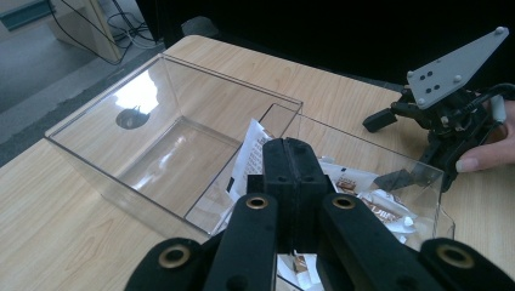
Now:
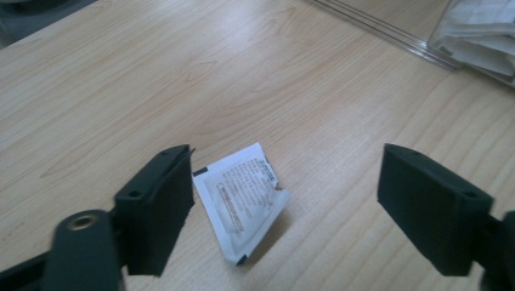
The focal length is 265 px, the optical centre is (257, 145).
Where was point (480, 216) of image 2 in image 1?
on the gripper
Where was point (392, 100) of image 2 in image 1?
out of view
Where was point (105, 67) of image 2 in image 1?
out of view
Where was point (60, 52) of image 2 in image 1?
out of view
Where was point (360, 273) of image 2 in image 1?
out of view
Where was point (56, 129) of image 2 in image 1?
out of view
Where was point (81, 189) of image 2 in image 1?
out of view
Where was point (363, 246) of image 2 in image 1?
out of view
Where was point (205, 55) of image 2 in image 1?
out of view
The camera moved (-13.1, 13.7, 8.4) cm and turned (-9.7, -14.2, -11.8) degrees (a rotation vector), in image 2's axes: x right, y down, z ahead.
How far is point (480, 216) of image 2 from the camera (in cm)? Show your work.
Same point in image 1: it moves with the camera, so can't triangulate
Depth: about 6.5 cm
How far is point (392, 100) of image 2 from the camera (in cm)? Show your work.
Same point in image 1: out of view, so can't triangulate
Depth: about 19.1 cm
